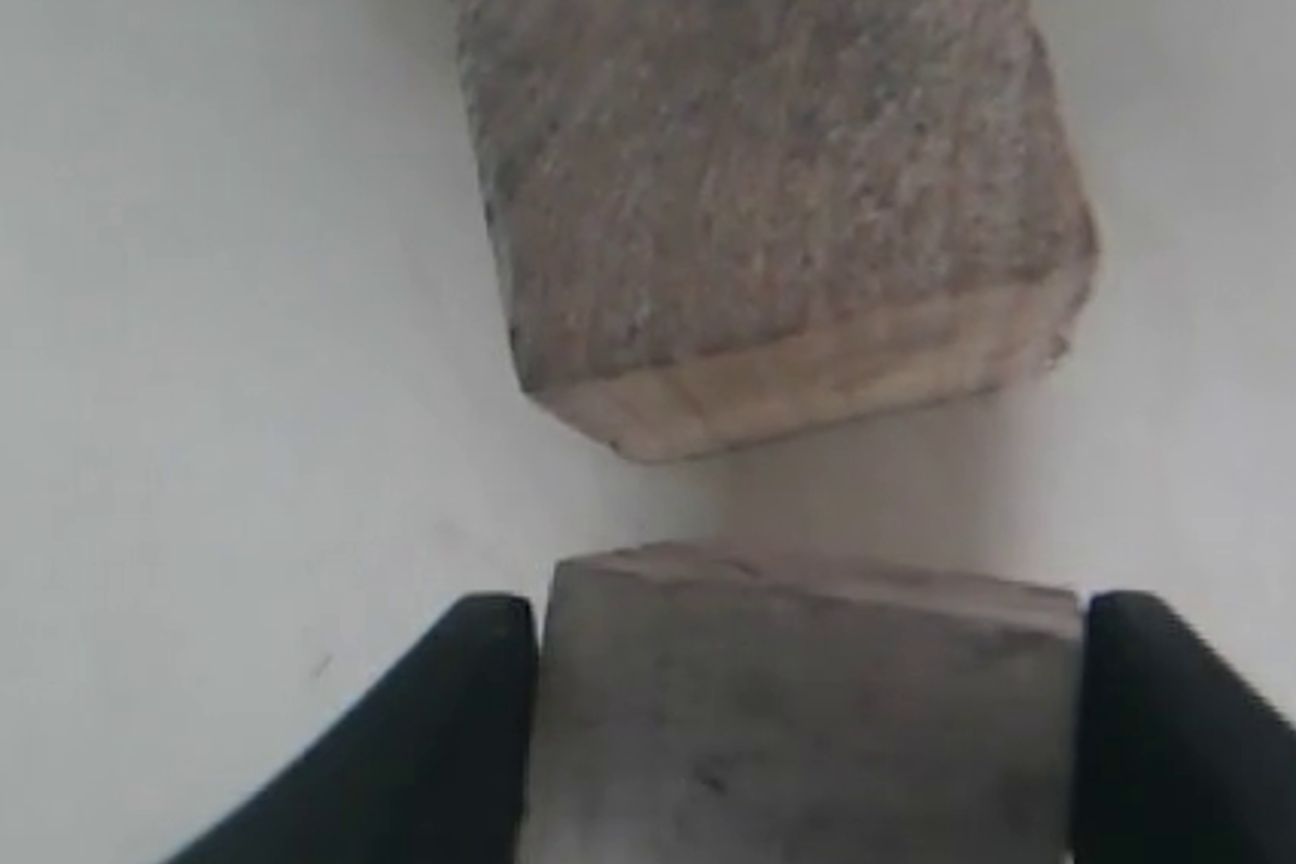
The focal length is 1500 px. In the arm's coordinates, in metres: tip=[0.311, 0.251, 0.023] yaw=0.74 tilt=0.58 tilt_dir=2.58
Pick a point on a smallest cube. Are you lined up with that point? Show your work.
Smallest cube: pixel (798, 850)
Going straight down, the gripper lands at: (791, 686)
Offset right in the image ~ 0.003 m
Offset up in the image ~ -0.010 m
Image right, in the arm's axes = (cos(yaw), sin(yaw)) = (cos(0.74), sin(0.74)) = (0.738, 0.674)
Image up, in the arm's axes = (-sin(yaw), cos(yaw)) = (-0.674, 0.738)
Move = offset right * image right + offset up * image up = 0.003 * (0.738, 0.674) + (-0.010) * (-0.674, 0.738) = (0.009, -0.005) m
Goal = tip + move = (0.311, 0.251) + (0.009, -0.005) = (0.320, 0.246) m
Length of the move = sqrt(0.009**2 + (-0.005)**2) = 0.010 m
Lined up (within 0.02 m)? 0.010 < 0.02, so yes
